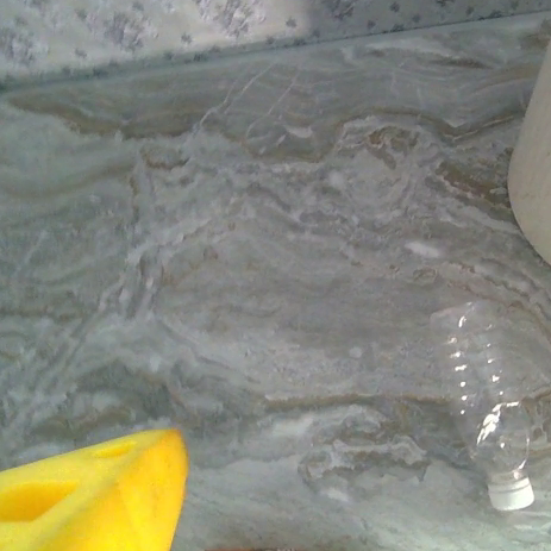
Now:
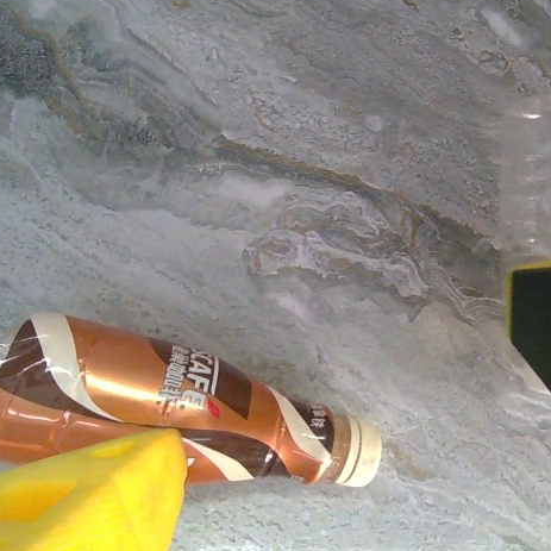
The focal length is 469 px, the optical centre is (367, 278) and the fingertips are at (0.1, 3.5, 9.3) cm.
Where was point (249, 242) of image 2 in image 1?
[299, 461]
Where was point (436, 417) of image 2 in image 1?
[461, 547]
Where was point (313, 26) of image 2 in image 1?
[300, 307]
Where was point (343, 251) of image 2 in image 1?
[360, 446]
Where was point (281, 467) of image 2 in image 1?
out of view
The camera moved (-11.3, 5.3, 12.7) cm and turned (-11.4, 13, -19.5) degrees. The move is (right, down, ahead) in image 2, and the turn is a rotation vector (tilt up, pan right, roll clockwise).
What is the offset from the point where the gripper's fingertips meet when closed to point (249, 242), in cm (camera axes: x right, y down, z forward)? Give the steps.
In image 1: (299, 461)
Lens distortion: small
Without the rotation = (299, 461) rotated by (11.4, -13, 19.5) degrees = (149, 319)
Disparity in x = 149 - 249 = -100 px
Pixels from centre = 149 - 367 = -218 px
Depth = (focal length * move right - pixels from centre * move ahead) / disparity = (469 * (-11.3) - (-218) * 12.7) / (-100) = (-5299.7 - (-2768.6)) / (-100) = -2531.1 / (-100) = 25.3 cm
Right of the camera = (x - centre x) * depth / focal length = (249 - 367) * 25.3 / 469 = -6.4 cm
Down from the camera = (y - centre y) * depth / focal length = (242 - 278) * 25.3 / 469 = -1.9 cm
Offset = (right, down, depth) - fingertips = (-6.4, -1.9, 25.3) - (0.1, 3.5, 9.3) = (-6.5, -5.4, 16.0) cm
Would closing now pinch that exact spot? no
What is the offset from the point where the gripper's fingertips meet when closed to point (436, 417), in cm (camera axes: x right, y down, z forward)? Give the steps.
In image 1: (461, 547)
Lens distortion: small
Without the rotation = (461, 547) rotated by (11.4, -13, 19.5) degrees = (280, 433)
Disparity in x = 280 - 436 = -156 px
Pixels from centre = 280 - 367 = -87 px
Depth = (focal length * move right - pixels from centre * move ahead) / disparity = (469 * (-11.3) - (-87) * 12.7) / (-156) = (-5299.7 - (-1104.9)) / (-156) = -4194.8 / (-156) = 26.9 cm
Right of the camera = (x - centre x) * depth / focal length = (436 - 367) * 26.9 / 469 = 4.0 cm
Down from the camera = (y - centre y) * depth / focal length = (417 - 278) * 26.9 / 469 = 8.0 cm
Offset = (right, down, depth) - fingertips = (4.0, 8.0, 26.9) - (0.1, 3.5, 9.3) = (3.9, 4.5, 17.6) cm
Would closing now pinch that exact spot? no
